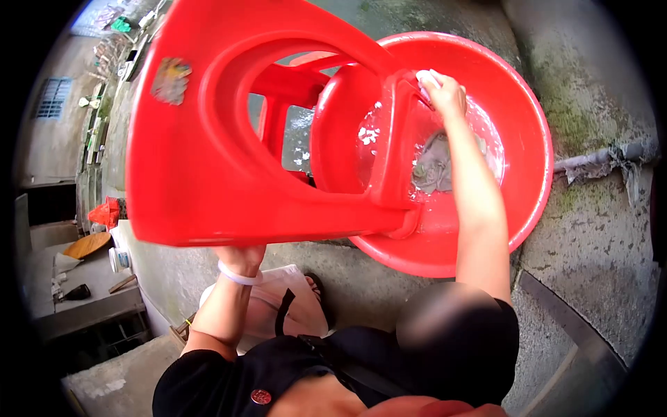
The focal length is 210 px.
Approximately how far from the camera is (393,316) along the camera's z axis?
633 mm

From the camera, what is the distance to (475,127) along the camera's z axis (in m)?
0.514

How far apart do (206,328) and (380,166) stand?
390 millimetres

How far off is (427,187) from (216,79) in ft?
1.845

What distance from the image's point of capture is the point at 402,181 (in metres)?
0.366

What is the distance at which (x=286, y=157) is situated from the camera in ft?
2.476

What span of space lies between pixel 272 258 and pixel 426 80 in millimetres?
749

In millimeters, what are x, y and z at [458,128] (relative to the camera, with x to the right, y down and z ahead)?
(195, -140, 297)

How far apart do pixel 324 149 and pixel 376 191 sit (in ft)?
0.794

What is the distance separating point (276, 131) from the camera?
22.29 inches

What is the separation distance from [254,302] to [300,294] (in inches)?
8.04

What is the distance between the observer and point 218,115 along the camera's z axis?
0.480ft

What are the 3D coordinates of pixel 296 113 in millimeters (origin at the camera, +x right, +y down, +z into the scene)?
(-172, -379, 747)

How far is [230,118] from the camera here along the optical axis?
0.158 meters

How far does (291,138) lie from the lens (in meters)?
0.742

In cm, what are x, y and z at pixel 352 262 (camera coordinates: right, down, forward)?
(3.5, 16.0, 66.6)

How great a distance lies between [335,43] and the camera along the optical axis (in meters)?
0.210
